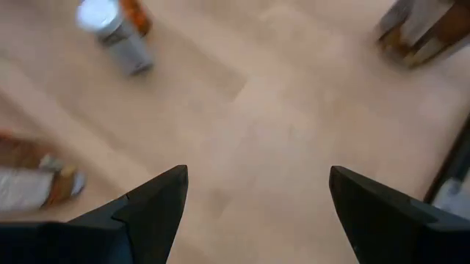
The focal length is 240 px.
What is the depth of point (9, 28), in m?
0.40
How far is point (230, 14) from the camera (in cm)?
39.9
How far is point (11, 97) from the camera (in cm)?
36.6
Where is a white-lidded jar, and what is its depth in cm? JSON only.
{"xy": [100, 17], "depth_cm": 27.4}
